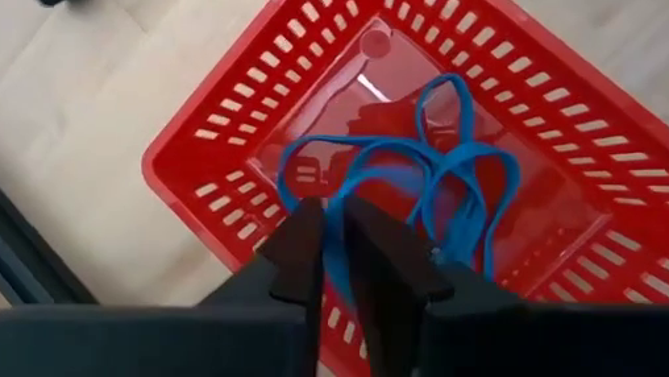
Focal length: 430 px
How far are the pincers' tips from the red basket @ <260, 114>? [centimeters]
7.5
